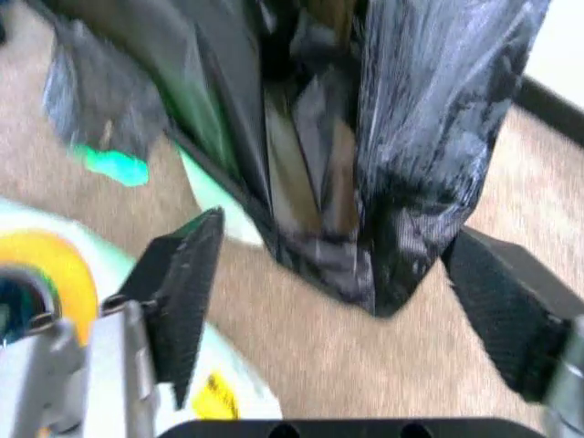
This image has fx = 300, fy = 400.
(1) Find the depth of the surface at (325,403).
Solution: 386 mm
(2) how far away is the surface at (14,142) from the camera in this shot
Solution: 415 mm
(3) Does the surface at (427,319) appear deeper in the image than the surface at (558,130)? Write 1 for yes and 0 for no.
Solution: 0
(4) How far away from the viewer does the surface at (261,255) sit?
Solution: 428 mm
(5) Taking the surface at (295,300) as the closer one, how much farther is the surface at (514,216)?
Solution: 105 mm
